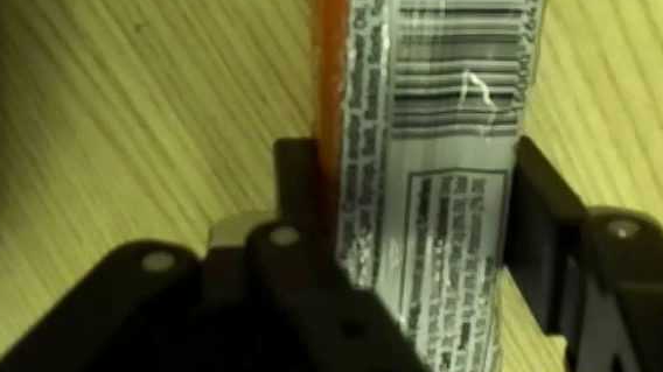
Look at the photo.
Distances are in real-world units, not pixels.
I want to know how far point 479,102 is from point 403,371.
0.074 metres.

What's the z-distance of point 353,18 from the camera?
0.146 metres.

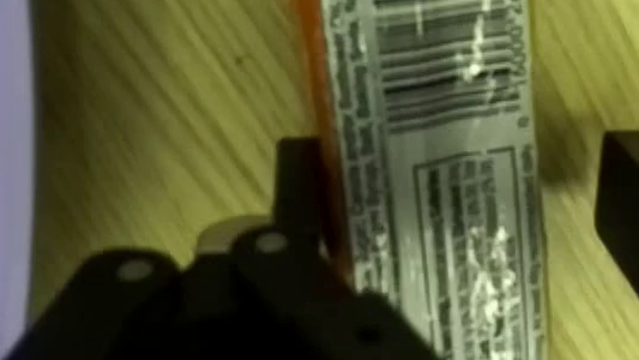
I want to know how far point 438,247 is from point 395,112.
0.027 metres.

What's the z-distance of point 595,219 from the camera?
0.171 metres.

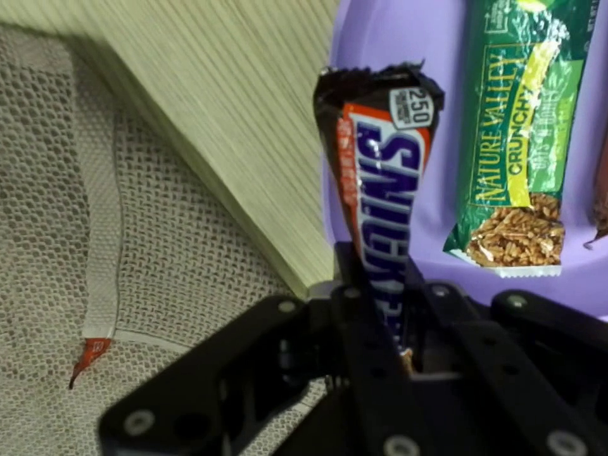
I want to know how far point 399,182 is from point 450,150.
0.104 metres.

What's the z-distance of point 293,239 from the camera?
0.247 metres.

